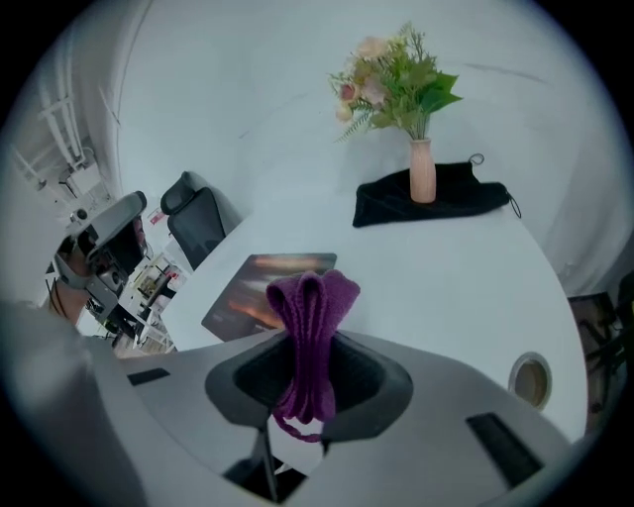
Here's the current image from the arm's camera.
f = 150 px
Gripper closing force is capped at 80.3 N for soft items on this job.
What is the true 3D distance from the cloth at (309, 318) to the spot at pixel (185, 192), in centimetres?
100.9
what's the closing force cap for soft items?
80.3 N
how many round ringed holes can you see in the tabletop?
There is one, near the right edge.
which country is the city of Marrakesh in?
Marrakesh is in Morocco.
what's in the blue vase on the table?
The vase is pale pink, not blue, and it holds flowers and green leaves.
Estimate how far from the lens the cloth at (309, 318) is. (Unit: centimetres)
9.5
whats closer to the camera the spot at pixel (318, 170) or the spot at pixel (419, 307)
spot at pixel (419, 307)
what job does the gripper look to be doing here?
Picking up or moving a folded purple fabric item
